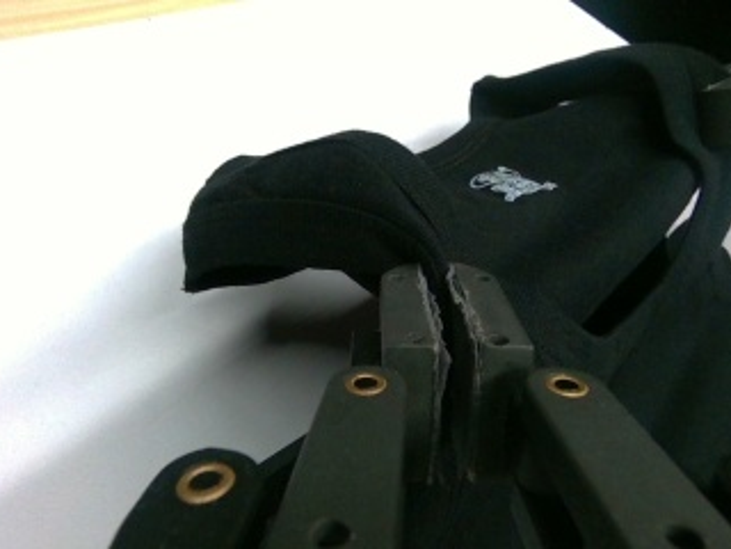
how far away is the spot at (199, 362) from the camera in this shot
Report lengths in cm. Round it. Format: JSON
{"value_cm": 18}

how far away is the spot at (531, 37) from the camera in this shot
Report lengths in cm. Round it. Format: JSON
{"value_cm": 41}

how far away is the spot at (560, 408) from the camera in this shot
Report lengths in cm. Round it. Format: JSON
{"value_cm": 6}

